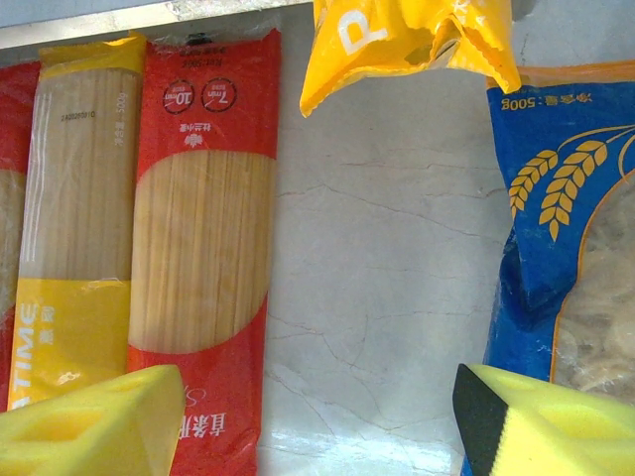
Which way, leftward or rightward in the camera's view, must the yellow pack @ <364, 37> be slid to knock into the red spaghetti pack @ <208, 136>?
Leftward

Counting pixel columns from the left edge, does the yellow pack @ <364, 37> sit in a lower-numbered column than the red spaghetti pack @ <208, 136>?
No

